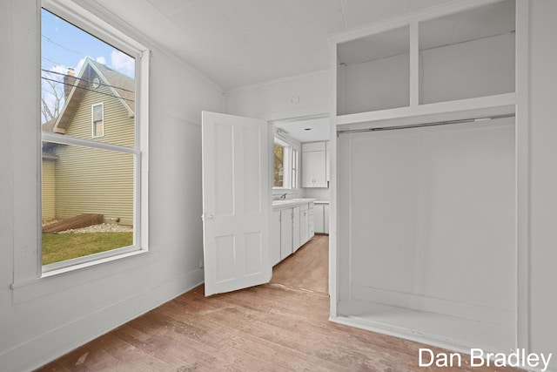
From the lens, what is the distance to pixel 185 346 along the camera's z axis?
74.2 inches

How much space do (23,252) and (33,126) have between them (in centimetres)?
87

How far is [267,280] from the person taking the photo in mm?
3127

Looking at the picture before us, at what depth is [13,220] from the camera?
1.54 m

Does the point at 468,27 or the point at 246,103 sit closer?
the point at 468,27

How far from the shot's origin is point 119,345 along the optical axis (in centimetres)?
189

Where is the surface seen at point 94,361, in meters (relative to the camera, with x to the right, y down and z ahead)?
(-1.34, 1.28, 1.71)

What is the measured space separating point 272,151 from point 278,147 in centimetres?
283

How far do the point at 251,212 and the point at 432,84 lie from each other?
243 centimetres

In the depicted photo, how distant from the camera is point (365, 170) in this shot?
104 inches

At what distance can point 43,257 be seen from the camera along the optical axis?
176cm

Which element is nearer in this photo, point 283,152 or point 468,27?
point 468,27

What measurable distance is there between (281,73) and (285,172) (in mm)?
3392

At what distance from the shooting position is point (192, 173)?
120 inches

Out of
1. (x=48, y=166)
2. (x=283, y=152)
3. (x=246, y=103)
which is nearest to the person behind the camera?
(x=48, y=166)

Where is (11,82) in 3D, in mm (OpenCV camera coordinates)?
(-1745, -678, 1530)

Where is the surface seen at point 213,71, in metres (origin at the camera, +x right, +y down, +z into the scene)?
(-0.84, -1.48, 3.02)

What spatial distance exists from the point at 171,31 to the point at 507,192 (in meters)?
3.47

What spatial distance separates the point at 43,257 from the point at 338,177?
267 cm

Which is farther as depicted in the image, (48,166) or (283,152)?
(283,152)

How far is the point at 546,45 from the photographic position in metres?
1.62

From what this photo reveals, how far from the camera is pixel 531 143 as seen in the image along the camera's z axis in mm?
1660

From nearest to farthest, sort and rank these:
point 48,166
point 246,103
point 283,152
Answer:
point 48,166 < point 246,103 < point 283,152
